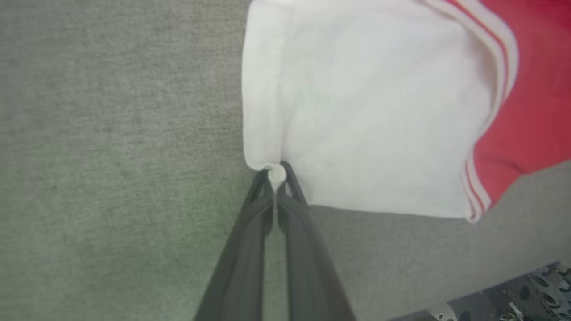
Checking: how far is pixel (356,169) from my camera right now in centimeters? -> around 10.9 cm
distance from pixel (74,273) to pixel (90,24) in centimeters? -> around 11.4 cm
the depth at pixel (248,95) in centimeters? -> around 10.0 cm
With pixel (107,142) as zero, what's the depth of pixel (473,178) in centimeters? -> around 2.2 cm
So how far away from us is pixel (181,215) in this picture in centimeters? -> around 10.0 cm
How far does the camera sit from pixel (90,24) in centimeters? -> around 9.3 cm
